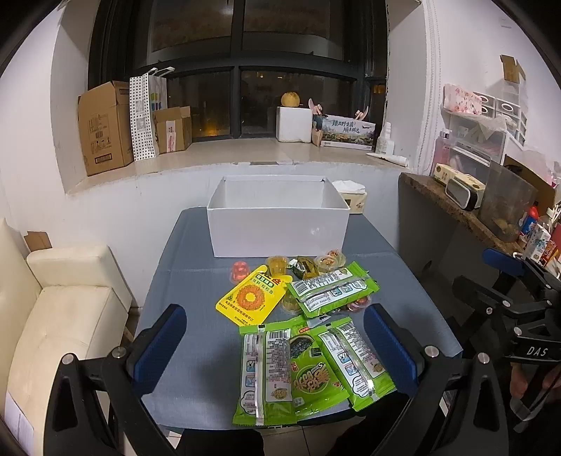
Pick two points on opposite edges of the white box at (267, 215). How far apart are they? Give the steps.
Real size: about 27.9 cm
Endpoints: (207, 216), (348, 215)
Size in the image = sqrt((348 - 207)^2 + (216 - 215)^2) = 141 px
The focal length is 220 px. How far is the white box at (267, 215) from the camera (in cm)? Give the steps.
Depth = focal length * real size / size in the image = 220 * 27.9 / 141 = 43.5 cm
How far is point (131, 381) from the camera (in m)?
0.052
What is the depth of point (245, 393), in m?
0.222
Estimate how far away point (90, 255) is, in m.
0.609
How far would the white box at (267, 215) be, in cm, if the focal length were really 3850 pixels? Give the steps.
Depth = focal length * real size / size in the image = 3850 * 27.9 / 141 = 761.8 cm
